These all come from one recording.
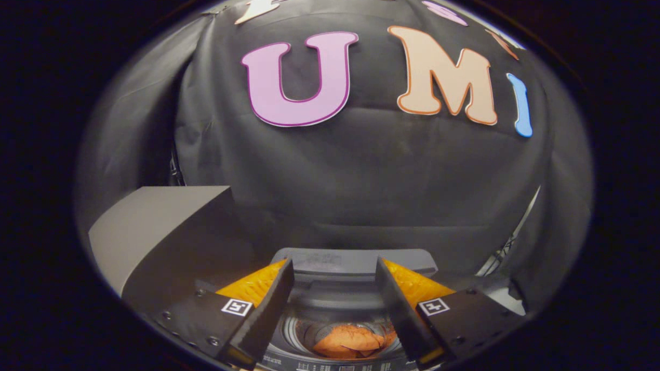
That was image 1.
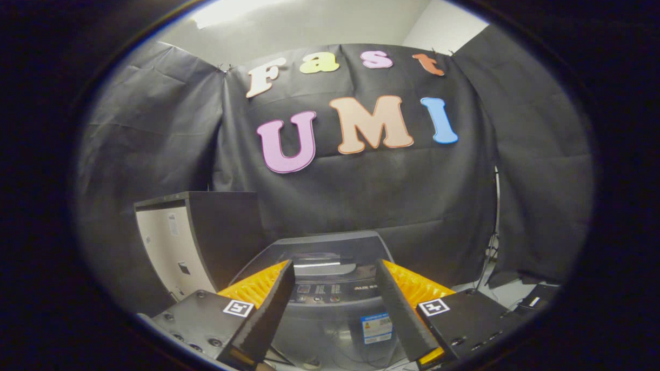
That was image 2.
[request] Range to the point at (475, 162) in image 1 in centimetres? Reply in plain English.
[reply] The scene depth at the point at (475, 162) in image 1 is 36 centimeters.
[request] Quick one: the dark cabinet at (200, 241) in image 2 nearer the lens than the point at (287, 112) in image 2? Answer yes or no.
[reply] yes
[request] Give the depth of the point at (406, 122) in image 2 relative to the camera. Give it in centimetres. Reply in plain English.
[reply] The camera is separated from the point at (406, 122) in image 2 by 70 centimeters.
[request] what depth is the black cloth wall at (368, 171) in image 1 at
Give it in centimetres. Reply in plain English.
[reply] The distance from the camera to the black cloth wall at (368, 171) in image 1 is 43 centimeters.
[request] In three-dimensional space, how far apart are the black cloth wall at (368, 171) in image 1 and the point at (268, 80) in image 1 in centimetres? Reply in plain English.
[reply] The straight-line distance between the black cloth wall at (368, 171) in image 1 and the point at (268, 80) in image 1 is 37 centimeters.
